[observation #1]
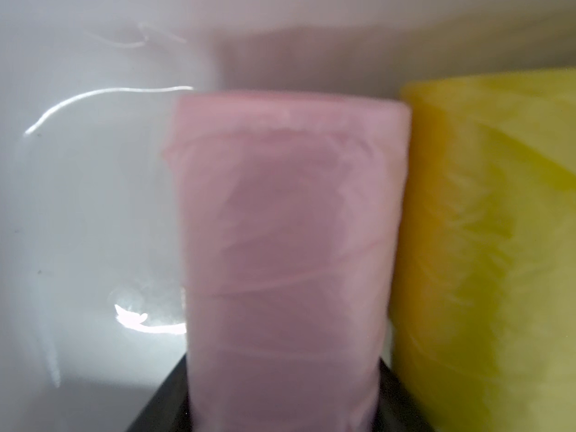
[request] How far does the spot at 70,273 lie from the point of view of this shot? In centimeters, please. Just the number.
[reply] 9.9
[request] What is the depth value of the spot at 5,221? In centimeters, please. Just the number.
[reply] 9.1
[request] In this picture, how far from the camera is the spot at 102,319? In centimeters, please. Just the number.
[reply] 10.6
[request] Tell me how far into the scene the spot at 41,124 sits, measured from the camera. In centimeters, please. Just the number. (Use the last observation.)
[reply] 8.3
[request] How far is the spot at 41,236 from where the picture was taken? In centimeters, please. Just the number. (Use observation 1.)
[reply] 9.4
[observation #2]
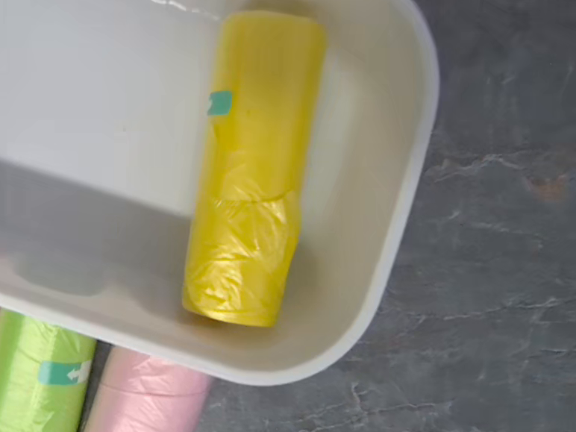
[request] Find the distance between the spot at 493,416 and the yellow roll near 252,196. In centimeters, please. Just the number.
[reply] 17.9
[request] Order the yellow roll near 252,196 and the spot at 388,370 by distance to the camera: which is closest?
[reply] yellow roll near 252,196
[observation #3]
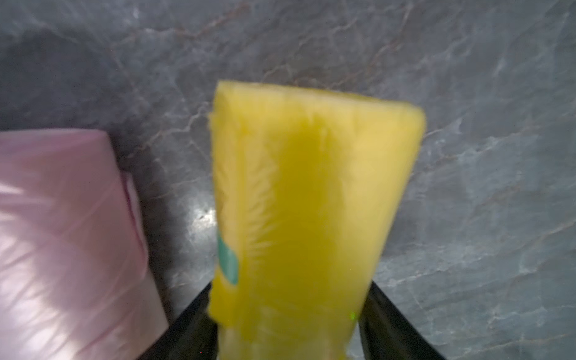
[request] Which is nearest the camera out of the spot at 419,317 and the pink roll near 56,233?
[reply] pink roll near 56,233
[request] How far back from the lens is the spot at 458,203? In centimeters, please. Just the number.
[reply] 9.7
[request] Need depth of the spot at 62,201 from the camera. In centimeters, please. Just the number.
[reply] 6.3
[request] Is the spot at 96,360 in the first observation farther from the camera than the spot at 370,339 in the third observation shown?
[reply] yes
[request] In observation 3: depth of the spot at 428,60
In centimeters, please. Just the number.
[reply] 7.3
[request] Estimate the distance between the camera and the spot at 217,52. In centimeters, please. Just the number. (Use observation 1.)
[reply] 8.1
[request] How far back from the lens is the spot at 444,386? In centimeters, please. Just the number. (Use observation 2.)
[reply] 30.4
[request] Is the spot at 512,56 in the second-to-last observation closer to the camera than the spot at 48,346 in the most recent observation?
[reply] no
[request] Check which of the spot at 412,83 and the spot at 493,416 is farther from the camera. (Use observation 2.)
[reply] spot at 493,416
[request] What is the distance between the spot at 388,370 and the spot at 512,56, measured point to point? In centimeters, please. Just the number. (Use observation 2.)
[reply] 16.3
